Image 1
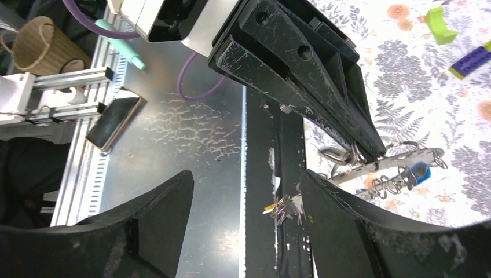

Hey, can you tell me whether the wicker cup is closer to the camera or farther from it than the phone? farther
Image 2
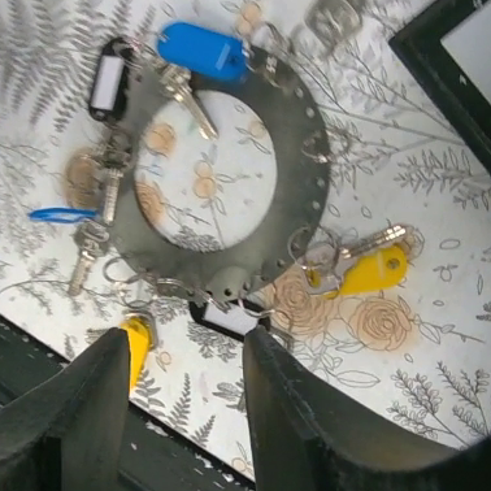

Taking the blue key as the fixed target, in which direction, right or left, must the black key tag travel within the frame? right
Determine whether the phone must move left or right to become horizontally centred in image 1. right
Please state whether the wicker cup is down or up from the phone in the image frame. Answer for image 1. up
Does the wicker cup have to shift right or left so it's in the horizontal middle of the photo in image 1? right
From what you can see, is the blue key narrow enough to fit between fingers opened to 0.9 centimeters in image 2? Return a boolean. False
